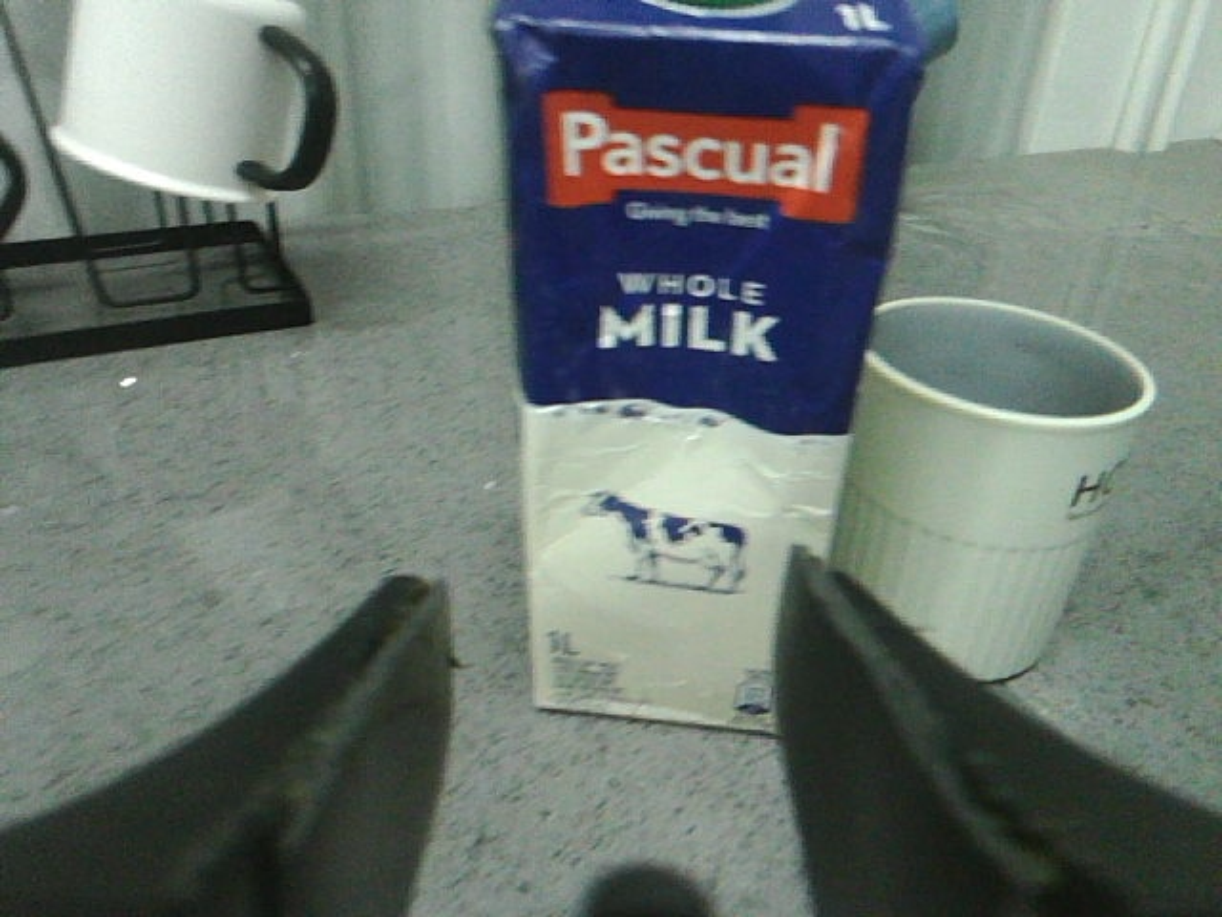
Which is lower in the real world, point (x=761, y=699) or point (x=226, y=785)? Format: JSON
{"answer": "point (x=761, y=699)"}
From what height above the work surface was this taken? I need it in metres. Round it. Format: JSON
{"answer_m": 0.21}
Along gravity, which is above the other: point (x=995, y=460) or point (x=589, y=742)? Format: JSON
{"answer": "point (x=995, y=460)"}
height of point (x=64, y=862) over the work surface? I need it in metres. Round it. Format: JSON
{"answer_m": 0.15}
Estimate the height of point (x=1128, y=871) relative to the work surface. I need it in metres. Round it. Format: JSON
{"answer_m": 0.16}
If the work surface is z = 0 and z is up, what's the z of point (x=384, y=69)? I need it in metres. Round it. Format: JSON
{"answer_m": 0.09}
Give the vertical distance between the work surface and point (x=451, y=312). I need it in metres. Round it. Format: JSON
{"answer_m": 0.00}
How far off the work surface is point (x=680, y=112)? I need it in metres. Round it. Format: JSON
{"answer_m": 0.18}
